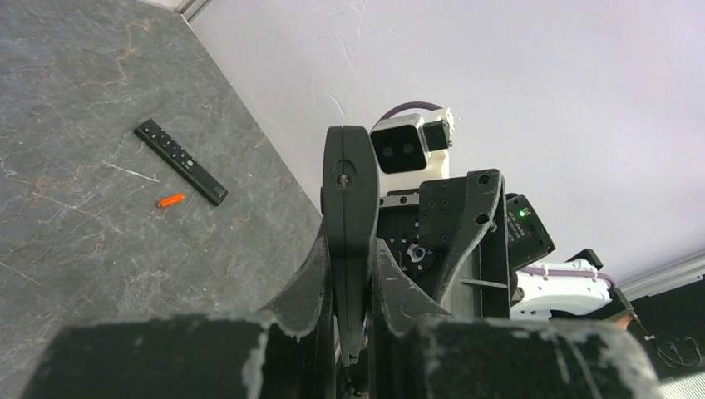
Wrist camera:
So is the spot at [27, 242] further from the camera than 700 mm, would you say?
no
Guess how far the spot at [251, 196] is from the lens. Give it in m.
around 0.636 m
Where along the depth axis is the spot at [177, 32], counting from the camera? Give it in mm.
around 707 mm
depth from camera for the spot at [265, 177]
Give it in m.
around 0.706 m
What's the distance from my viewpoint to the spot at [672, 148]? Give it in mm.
around 671 mm
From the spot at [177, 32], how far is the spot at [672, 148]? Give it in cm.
around 98.2 cm
